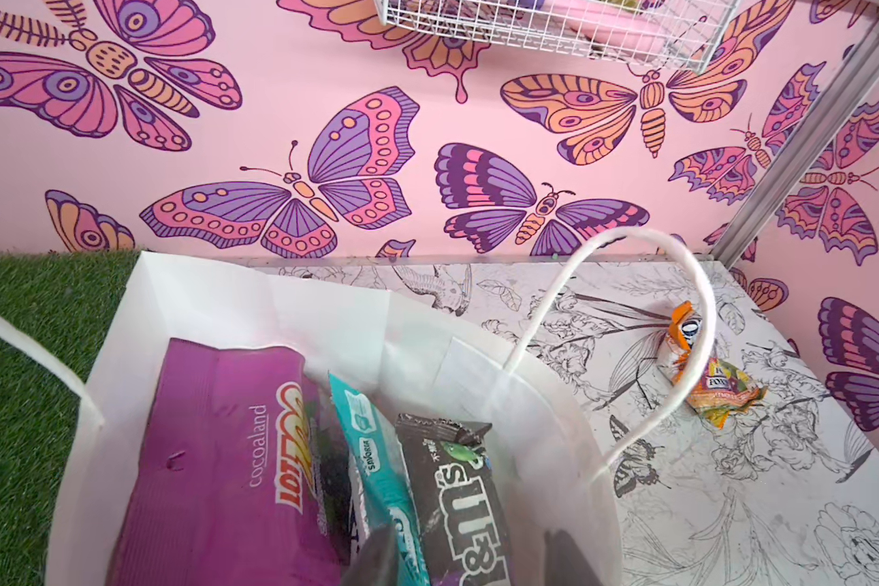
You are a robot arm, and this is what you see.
### From the camera's view, a person staring at the purple packet at (225,571) hears 'look at the teal packet at (370,435)'. Which way do they turn, right or left?
right

### Is the claim 'the teal packet at (370,435) is nearer the camera than the purple packet at (225,571)' false?
yes

### Sweeping your eyes right to left across the picture, which one do you see second, the teal packet at (370,435) or the purple packet at (225,571)?
the purple packet

### If the two objects were slid sideways until they lined up along the camera's line of sight, which would block the other from view, the teal packet at (370,435) or the purple packet at (225,571)?
the purple packet

### If you crop this photo a little at a time from the bottom edge, which of the purple packet at (225,571) or the teal packet at (370,435) gets cut off first?
the purple packet

